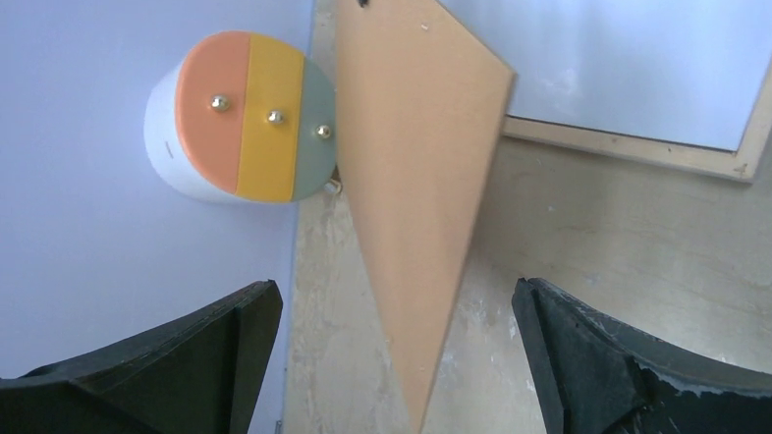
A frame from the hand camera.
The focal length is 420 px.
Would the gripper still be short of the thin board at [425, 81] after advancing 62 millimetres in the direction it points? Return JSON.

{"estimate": true}

